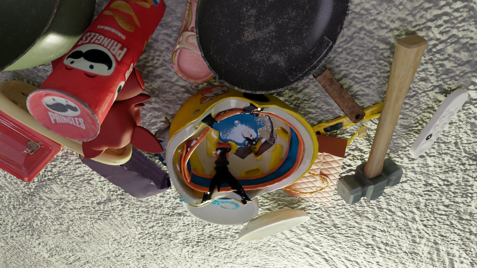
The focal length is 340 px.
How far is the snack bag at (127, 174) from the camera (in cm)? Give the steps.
Edge pixels: (79, 155), (170, 186)
True span across the line of sight ≈ 21.4 cm
Span in pixels = sqrt((170 - 79)^2 + (186 - 155)^2) = 96 px
Depth = focal length * true span / span in pixels = 340 * 21.4 / 96 = 75.8 cm
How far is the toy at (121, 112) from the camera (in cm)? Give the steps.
Edge pixels: (134, 68), (134, 147)
True span across the line of sight ≈ 12.5 cm
Span in pixels = 147 - 68 = 79 px
Depth = focal length * true span / span in pixels = 340 * 12.5 / 79 = 53.8 cm
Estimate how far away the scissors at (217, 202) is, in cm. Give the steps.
Edge pixels: (177, 197), (239, 205)
True span across the line of sight ≈ 13.1 cm
Span in pixels = sqrt((239 - 177)^2 + (205 - 197)^2) = 63 px
Depth = focal length * true span / span in pixels = 340 * 13.1 / 63 = 70.7 cm
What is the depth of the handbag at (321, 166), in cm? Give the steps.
Edge pixels: (327, 136), (305, 200)
True span across the line of sight ≈ 13.3 cm
Span in pixels = sqrt((327 - 305)^2 + (200 - 136)^2) = 68 px
Depth = focal length * true span / span in pixels = 340 * 13.3 / 68 = 66.5 cm
